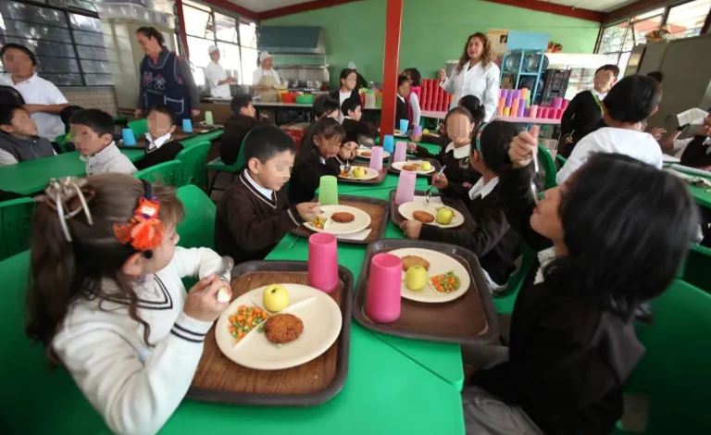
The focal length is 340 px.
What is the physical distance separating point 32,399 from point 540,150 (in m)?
2.71

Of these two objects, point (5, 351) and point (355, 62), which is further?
point (355, 62)

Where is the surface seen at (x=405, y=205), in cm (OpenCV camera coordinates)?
(23, -5, 159)

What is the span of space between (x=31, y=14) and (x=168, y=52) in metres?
2.06

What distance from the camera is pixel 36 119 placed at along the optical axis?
305cm

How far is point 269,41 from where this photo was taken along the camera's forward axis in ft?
25.0

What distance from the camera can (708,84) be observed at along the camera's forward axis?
13.8 feet

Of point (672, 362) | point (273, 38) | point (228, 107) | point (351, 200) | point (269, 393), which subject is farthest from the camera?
point (273, 38)

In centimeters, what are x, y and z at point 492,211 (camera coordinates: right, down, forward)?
(54, -2, 133)

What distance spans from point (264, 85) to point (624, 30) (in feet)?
23.6

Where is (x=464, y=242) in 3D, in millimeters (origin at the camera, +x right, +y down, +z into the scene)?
(413, 93, 1276)

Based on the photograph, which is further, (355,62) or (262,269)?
(355,62)

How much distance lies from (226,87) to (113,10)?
1.93m

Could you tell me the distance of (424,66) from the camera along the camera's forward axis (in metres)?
7.75

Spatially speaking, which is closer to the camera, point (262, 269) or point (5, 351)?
point (5, 351)

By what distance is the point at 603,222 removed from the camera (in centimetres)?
69

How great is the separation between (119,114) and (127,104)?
21 cm

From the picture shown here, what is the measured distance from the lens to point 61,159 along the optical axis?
239 cm

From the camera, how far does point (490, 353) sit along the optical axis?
1.08 m

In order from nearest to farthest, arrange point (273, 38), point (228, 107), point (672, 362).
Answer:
point (672, 362) → point (228, 107) → point (273, 38)

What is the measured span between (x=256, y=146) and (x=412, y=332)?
102 cm

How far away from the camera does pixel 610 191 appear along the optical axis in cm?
69

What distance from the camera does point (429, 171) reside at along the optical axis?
2.27 metres
